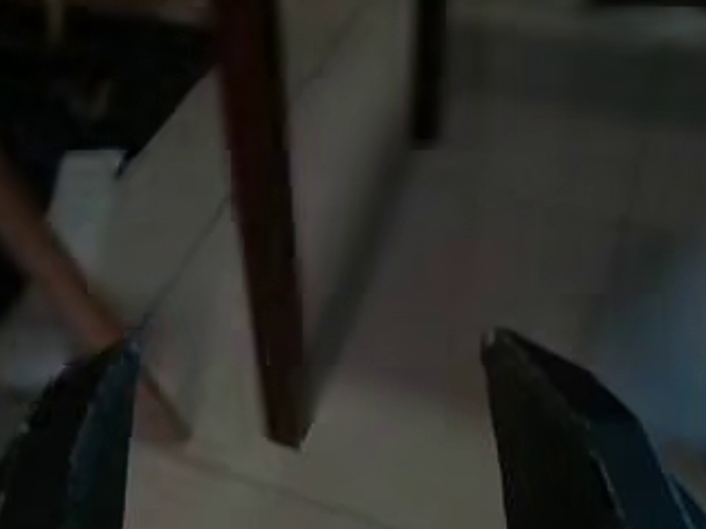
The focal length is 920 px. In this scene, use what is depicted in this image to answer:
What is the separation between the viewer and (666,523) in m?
0.078

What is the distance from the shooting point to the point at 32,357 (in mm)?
1040

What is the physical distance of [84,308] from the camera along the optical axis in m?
0.802

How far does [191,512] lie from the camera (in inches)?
37.03

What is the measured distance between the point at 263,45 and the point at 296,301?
280mm

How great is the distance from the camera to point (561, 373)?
0.326ft

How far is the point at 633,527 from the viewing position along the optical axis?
0.255 feet

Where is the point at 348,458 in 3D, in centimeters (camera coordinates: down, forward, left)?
(20.6, 98.3, 0.6)

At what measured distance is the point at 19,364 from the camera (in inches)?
41.48

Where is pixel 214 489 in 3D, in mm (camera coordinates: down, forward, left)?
(238, 957, 147)

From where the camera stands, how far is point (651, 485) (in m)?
0.082

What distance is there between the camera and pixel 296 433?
981 mm

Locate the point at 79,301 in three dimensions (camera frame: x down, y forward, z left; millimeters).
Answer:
(33, 794, 243)
